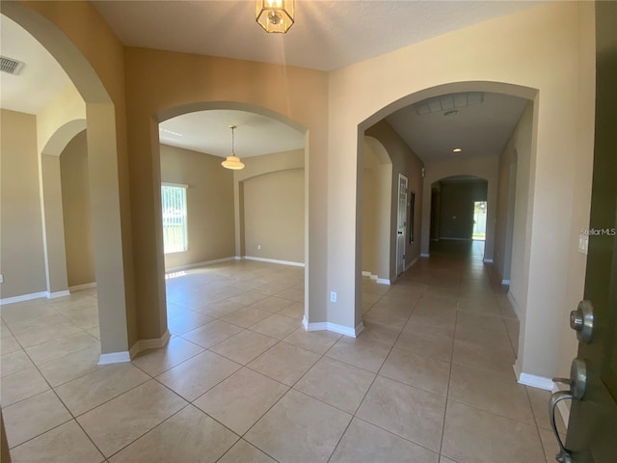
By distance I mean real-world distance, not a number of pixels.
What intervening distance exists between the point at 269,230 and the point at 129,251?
15.5 feet

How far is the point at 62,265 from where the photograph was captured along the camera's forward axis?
400 centimetres

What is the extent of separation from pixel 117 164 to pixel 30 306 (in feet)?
11.0

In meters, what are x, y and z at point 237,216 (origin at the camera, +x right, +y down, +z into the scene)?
(-2.16, -0.45, 7.30)

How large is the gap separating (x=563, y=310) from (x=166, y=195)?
670cm

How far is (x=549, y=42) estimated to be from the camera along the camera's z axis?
175cm

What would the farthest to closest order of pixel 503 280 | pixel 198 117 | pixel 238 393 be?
pixel 503 280 → pixel 198 117 → pixel 238 393

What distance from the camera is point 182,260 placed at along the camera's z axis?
602 centimetres

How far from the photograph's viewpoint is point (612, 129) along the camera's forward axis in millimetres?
562

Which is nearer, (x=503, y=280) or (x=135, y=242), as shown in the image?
(x=135, y=242)

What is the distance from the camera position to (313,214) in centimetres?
278

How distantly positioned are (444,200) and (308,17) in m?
12.8

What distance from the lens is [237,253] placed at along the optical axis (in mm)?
7449

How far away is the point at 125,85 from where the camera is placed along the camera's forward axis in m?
2.23

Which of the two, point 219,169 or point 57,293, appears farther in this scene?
point 219,169

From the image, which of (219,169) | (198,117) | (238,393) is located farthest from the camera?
(219,169)

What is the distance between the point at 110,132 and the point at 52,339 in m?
2.42

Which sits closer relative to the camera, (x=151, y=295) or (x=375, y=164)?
(x=151, y=295)

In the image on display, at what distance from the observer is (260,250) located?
23.7 ft

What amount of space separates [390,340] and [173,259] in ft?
17.3

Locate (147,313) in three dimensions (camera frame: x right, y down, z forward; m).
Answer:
(-1.63, 0.84, 2.44)

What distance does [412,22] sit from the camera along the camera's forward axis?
6.35 feet

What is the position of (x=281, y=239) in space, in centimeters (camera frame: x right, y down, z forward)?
(-78, 23, 679)
